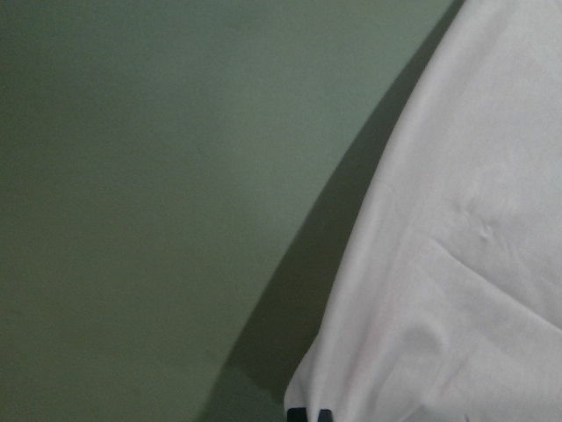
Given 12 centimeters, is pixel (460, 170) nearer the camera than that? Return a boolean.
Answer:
False
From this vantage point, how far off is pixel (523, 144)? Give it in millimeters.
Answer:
It's 215 millimeters away.
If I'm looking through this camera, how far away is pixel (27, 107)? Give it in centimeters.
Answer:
It's 19.3 centimeters away.
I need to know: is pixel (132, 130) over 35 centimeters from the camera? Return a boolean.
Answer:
False
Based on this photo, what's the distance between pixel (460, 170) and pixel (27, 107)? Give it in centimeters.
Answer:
My estimate is 21.5 centimeters.
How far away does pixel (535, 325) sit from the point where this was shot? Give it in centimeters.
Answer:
That's 20.3 centimeters.
